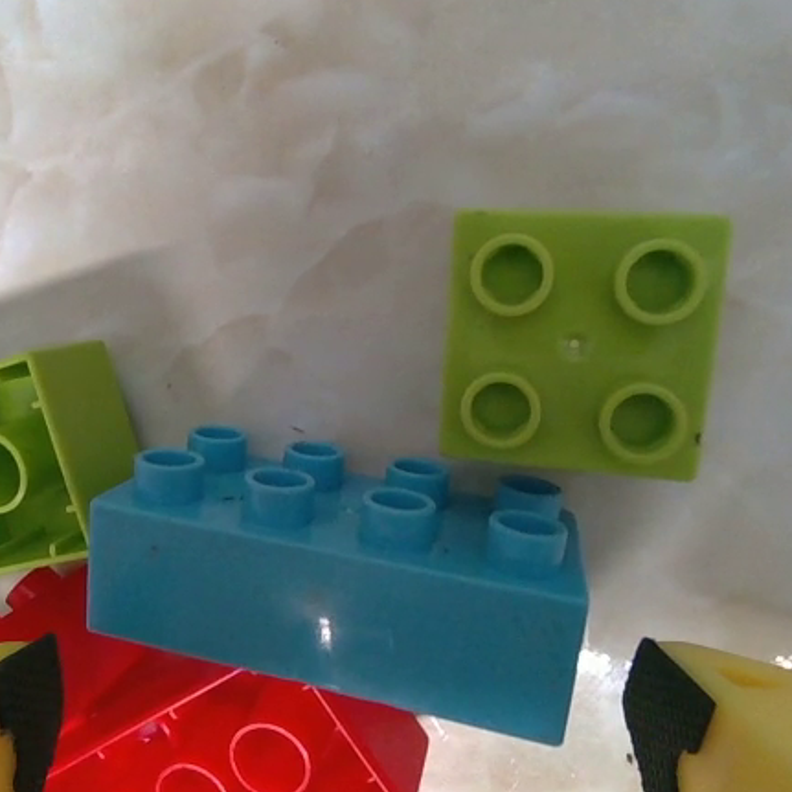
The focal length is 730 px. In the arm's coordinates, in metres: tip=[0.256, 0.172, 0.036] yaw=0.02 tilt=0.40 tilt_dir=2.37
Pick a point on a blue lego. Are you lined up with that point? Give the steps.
Blue lego: pixel (407, 592)
Where the gripper would land: (341, 679)
Offset right in the image ≈ 0.009 m
Offset up in the image ≈ 0.015 m
Image right, in the arm's axes = (cos(yaw), sin(yaw)) = (cos(0.02), sin(0.02)) = (1.000, 0.020)
Image up, in the arm's axes = (-sin(yaw), cos(yaw)) = (-0.020, 1.000)
Move = offset right × image right + offset up × image up = 0.009 × (1.000, 0.020) + 0.015 × (-0.020, 1.000) = (0.009, 0.015) m
Target = tip + move = (0.256, 0.172) + (0.009, 0.015) = (0.265, 0.187) m
Length of the move = √(0.009² + 0.015²) = 0.017 m
Lined up (within 0.02 m)? 0.017 < 0.02, so yes
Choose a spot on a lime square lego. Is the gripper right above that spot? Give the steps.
Lime square lego: pixel (583, 326)
Where the gripper would land: (341, 679)
Offset right in the image ≈ 0.028 m
Offset up in the image ≈ 0.045 m
Image right, in the arm's axes = (cos(yaw), sin(yaw)) = (cos(0.02), sin(0.02)) = (1.000, 0.020)
Image up, in the arm's axes = (-sin(yaw), cos(yaw)) = (-0.020, 1.000)
Move = offset right × image right + offset up × image up = 0.028 × (1.000, 0.020) + 0.045 × (-0.020, 1.000) = (0.027, 0.046) m
Target = tip + move = (0.256, 0.172) + (0.027, 0.046) = (0.283, 0.218) m
Length of the move = √(0.027² + 0.046²) = 0.053 m
Lined up (within 0.02 m)? 0.053 ≥ 0.02, so no
